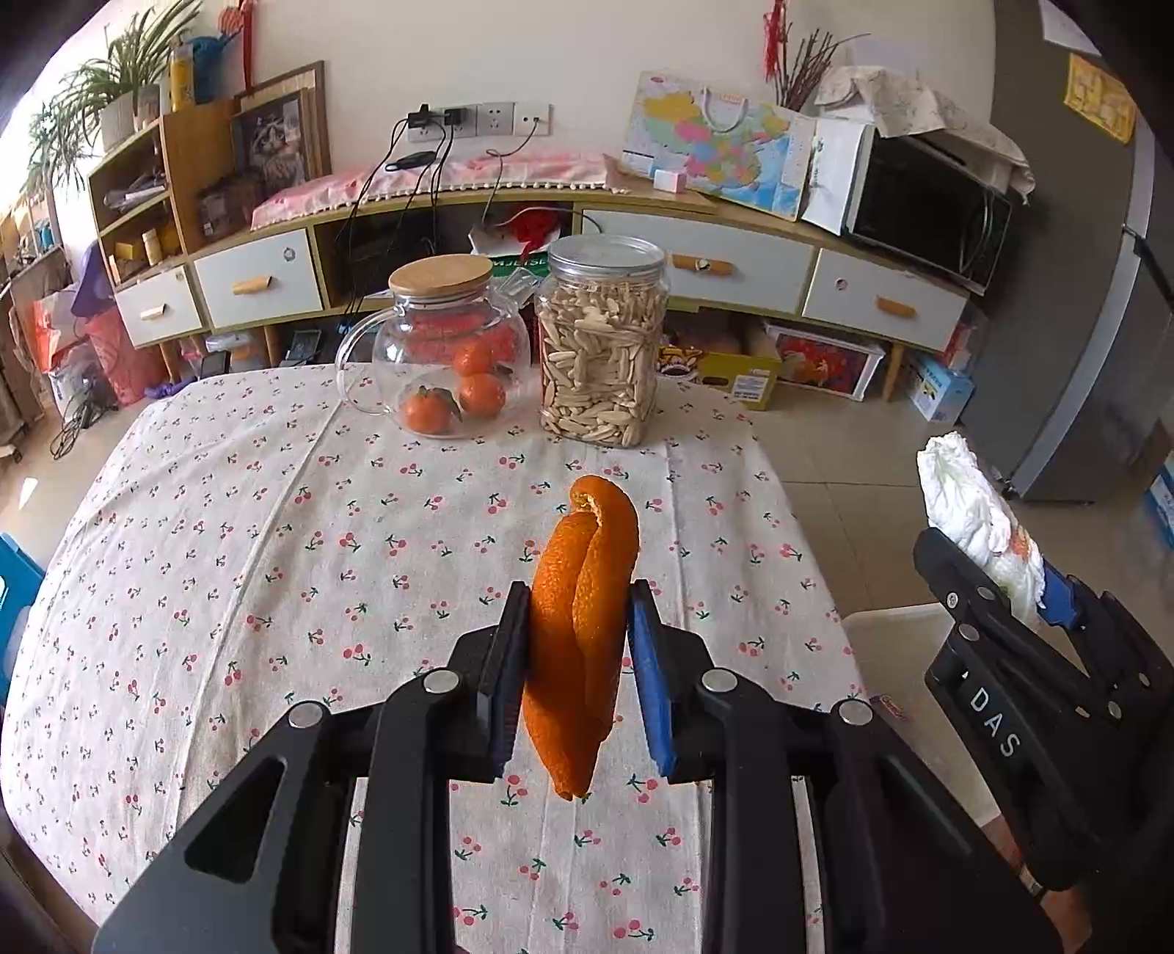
[INFO] the seed jar depth value: 31 cm
[INFO] measured depth of the long sideboard: 81 cm
[INFO] less depth (the orange peel vs the bench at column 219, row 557): the orange peel
